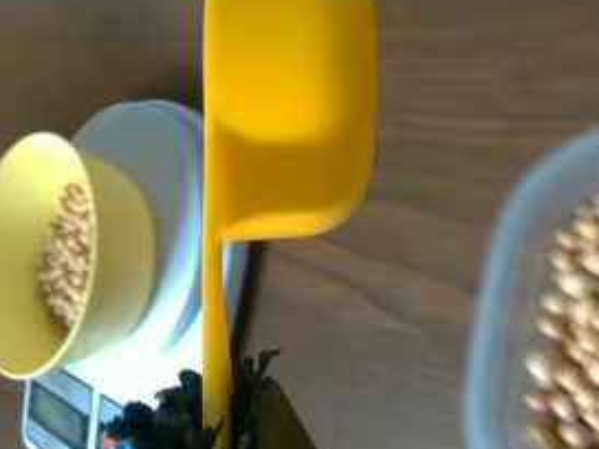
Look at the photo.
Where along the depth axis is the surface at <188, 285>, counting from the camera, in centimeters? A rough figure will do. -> I'd estimate 33 centimeters.
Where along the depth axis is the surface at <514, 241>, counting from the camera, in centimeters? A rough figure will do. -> I'd estimate 20 centimeters.
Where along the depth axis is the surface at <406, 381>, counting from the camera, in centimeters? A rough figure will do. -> I'd estimate 30 centimeters.
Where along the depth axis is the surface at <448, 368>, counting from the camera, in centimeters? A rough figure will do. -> I'd estimate 29 centimeters.
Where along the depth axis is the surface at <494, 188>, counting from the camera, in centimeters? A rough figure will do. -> I'd estimate 28 centimeters.
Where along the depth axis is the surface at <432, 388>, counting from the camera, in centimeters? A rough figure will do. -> I'd estimate 29 centimeters.
